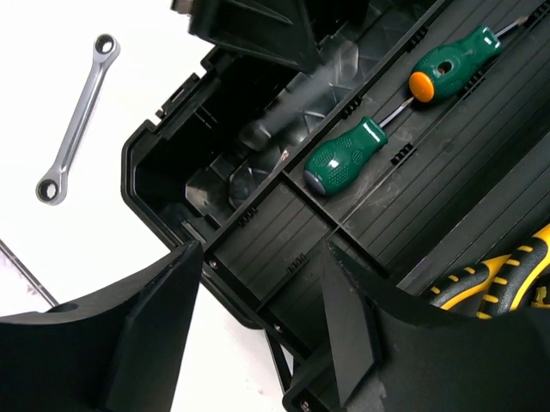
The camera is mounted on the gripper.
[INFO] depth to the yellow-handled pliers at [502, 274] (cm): 15.7
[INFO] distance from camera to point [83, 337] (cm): 5.9
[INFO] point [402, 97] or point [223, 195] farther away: point [223, 195]
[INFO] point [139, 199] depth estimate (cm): 30.9
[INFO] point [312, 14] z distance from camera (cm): 34.5
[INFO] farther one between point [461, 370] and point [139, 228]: point [139, 228]
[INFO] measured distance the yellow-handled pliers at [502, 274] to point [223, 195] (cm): 30.3
